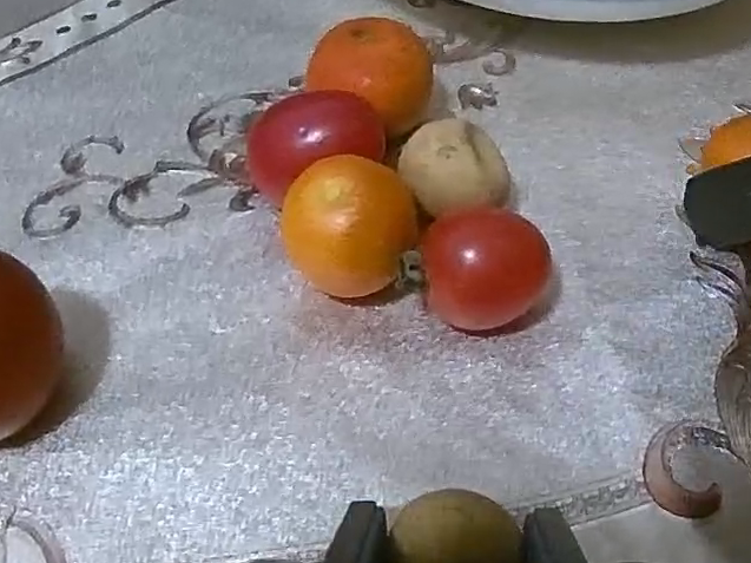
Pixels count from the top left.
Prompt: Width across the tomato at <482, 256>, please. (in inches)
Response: 1.1 inches

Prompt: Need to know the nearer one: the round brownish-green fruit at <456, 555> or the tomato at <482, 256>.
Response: the round brownish-green fruit

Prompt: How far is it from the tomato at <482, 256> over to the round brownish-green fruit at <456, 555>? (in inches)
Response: 2.8 inches

